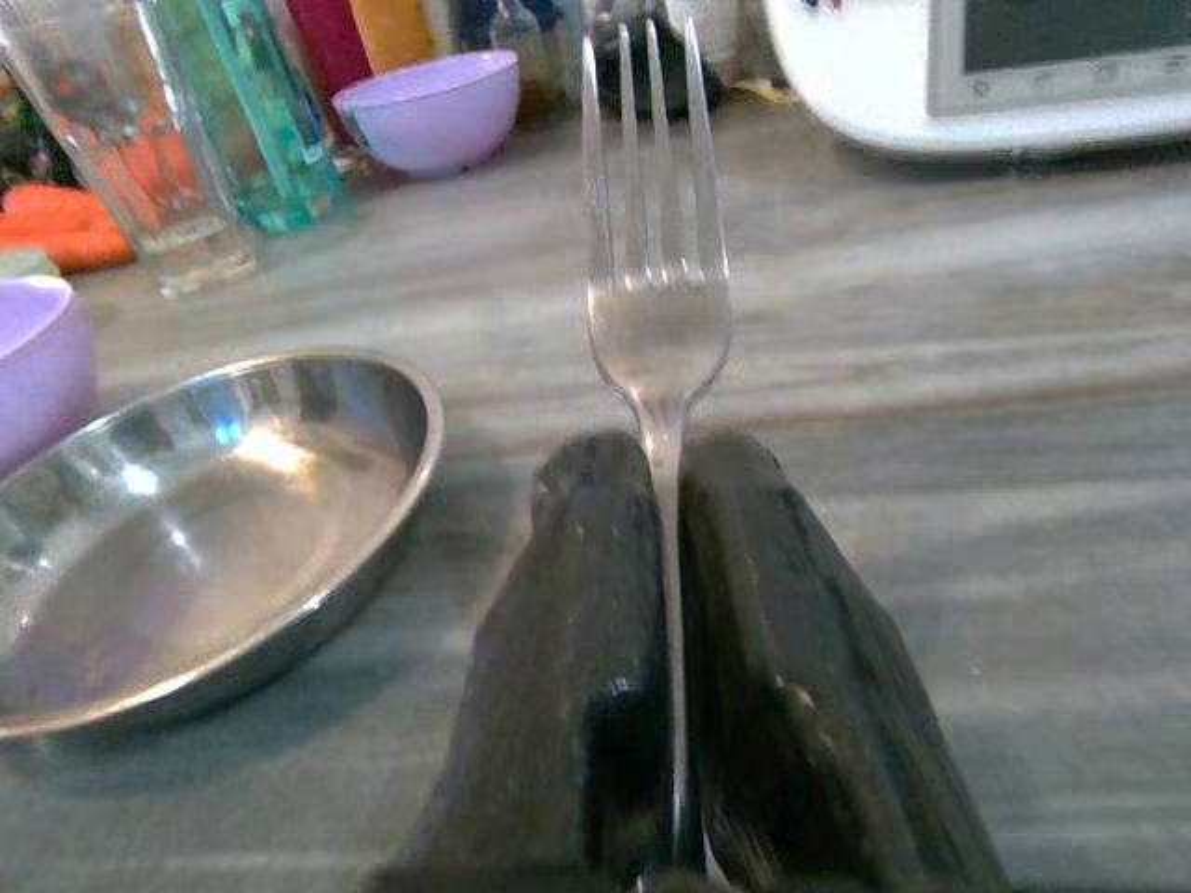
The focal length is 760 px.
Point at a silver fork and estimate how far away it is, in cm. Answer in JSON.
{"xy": [659, 311], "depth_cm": 12.0}
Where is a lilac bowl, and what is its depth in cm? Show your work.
Pixel: (432, 119)
Endpoints: (358, 139), (518, 97)
Size in the image = √((518 − 358)² + (139 − 97)²) = 165 px
Actual size ≈ 11.5 cm
Distance from the camera = focal length × actual size ÷ size in the image = 760 × 11.5 ÷ 165 = 53.0 cm
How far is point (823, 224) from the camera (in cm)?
34.4
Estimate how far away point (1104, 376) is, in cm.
21.5
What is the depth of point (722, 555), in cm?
7.1
